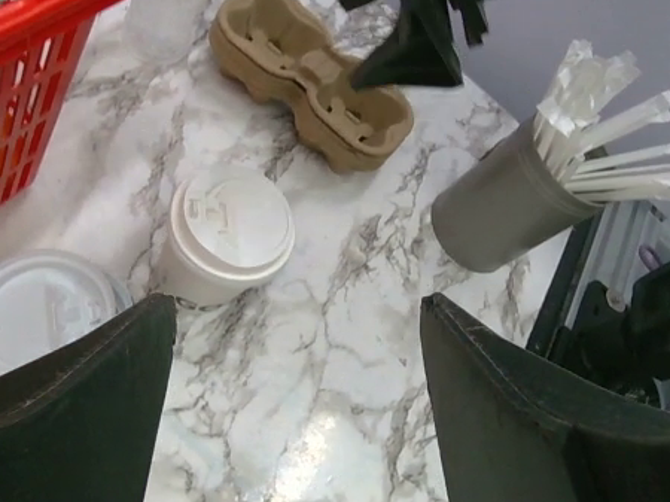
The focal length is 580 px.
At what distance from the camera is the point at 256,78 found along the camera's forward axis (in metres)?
0.545

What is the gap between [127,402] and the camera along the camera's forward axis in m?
0.111

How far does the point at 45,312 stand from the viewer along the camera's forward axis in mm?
386

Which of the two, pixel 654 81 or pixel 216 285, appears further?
pixel 654 81

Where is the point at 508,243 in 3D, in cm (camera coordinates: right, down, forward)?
(17.3, -0.8, 58.7)

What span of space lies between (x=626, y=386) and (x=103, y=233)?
539 mm

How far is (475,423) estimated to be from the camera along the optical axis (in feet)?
0.323

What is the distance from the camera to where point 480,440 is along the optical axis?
9.7 cm

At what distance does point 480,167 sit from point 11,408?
553mm

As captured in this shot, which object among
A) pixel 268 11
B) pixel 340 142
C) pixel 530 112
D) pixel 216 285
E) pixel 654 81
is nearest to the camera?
pixel 216 285

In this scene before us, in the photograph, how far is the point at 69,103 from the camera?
1.641ft

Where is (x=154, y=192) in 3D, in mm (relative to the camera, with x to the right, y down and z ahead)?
(-158, -51, 502)

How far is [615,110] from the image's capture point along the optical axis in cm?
75.8

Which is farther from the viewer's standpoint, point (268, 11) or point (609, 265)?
point (609, 265)

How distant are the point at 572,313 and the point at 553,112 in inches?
11.19

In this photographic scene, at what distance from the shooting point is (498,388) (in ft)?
0.284

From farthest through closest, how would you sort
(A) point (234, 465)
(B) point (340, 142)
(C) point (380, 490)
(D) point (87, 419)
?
(B) point (340, 142) → (C) point (380, 490) → (A) point (234, 465) → (D) point (87, 419)

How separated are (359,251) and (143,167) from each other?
218 mm

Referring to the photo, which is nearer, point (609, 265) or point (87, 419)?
point (87, 419)

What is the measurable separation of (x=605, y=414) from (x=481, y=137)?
2.316ft

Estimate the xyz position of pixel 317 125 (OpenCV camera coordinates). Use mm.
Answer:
(-16, -117, 543)

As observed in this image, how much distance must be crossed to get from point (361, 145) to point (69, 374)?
46.6 centimetres

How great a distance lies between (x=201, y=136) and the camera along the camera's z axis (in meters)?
0.550
